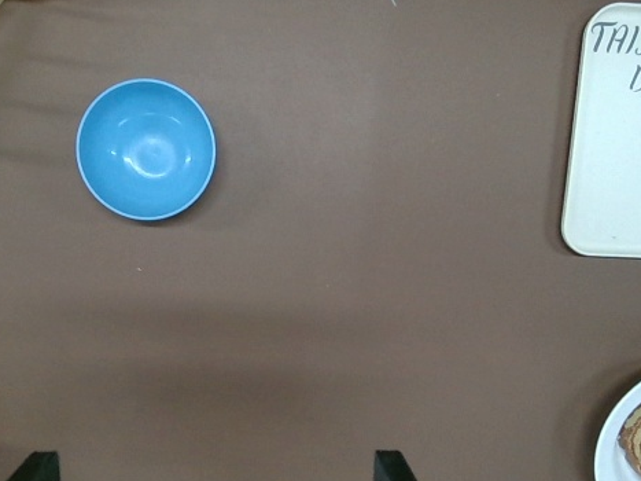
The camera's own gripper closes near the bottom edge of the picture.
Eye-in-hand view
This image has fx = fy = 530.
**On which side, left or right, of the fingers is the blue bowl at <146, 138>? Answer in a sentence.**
Compared with the jaws, the blue bowl at <146, 138> is off to the left.

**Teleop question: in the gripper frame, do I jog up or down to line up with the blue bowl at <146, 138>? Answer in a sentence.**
To aim directly at the blue bowl at <146, 138>, the end effector must shift, in its own frame, up.

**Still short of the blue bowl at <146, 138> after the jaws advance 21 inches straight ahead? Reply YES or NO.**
NO

